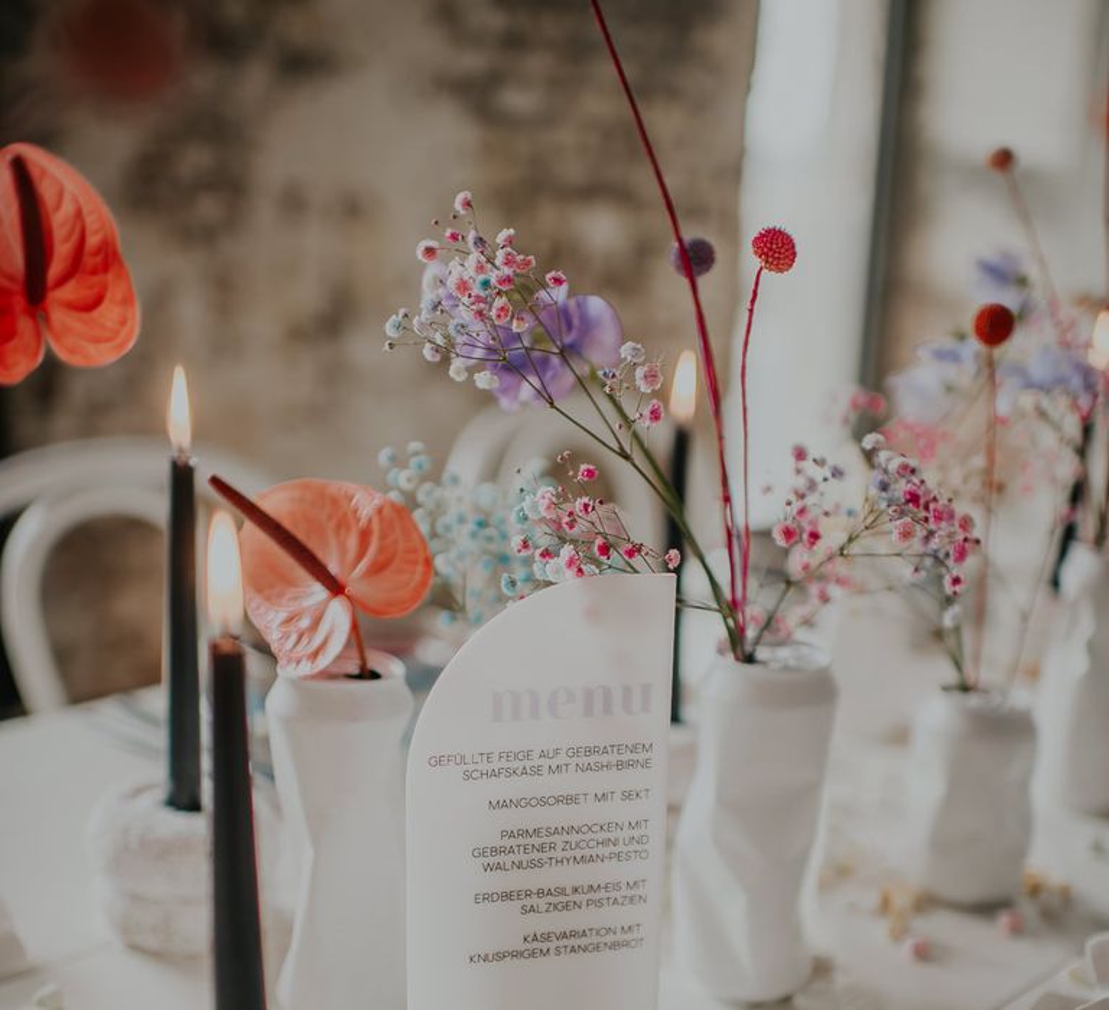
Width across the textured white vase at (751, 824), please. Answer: 0.067m
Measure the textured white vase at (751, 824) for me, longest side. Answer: It comes to about 0.178m.
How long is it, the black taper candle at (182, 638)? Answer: around 0.187m
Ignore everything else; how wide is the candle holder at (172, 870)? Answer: My estimate is 0.107m.
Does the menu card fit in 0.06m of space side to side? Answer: nope
